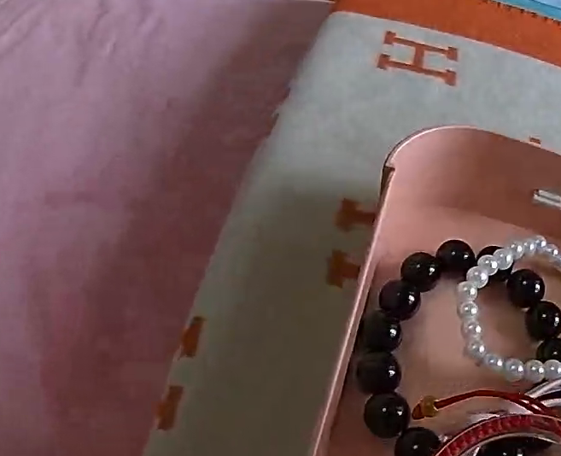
Q1. What is the Euclidean distance between point (174, 115) and point (232, 43)? In mm, please.
A1. 121

Q2. Point (60, 351) or point (174, 115): which one is farther away from the camera?
A2. point (174, 115)

Q3. how far away is point (8, 324) from the camera in this shot
In mm, please.
A3. 348

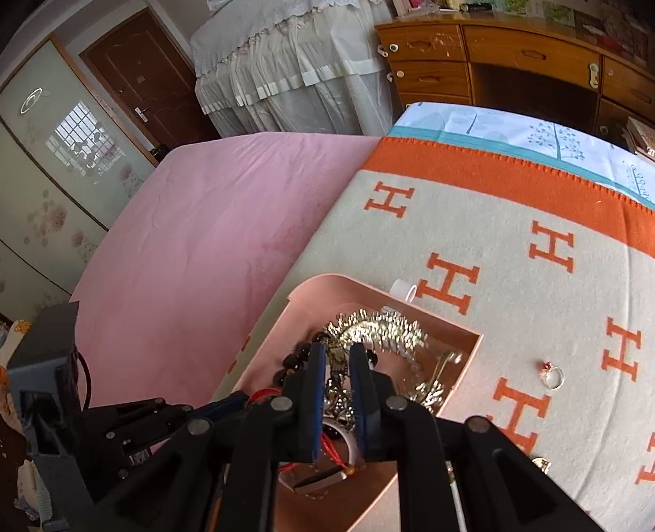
Q4. What is the Euclidean distance between point (253, 77) and point (373, 411)? In mm, please.
A4. 1600

Q5. Point (391, 220) or point (484, 473): which one is farther away from the camera?
A5. point (391, 220)

Q6. how far away is point (487, 156) from the camera in this shot
In mm, please.
A6. 255

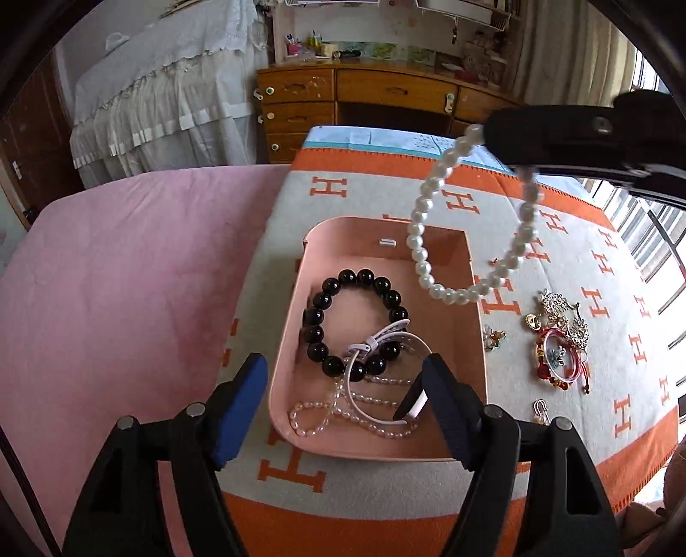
Q7. What is the Euclidean distance between point (562, 303) and point (232, 191)? In mm, please.
A7. 626

Q8. Point (562, 303) or point (226, 366): which one is farther away from the camera?
A8. point (562, 303)

Q9. how far away is point (322, 102) from the camera in this shot
In mm, please.
A9. 899

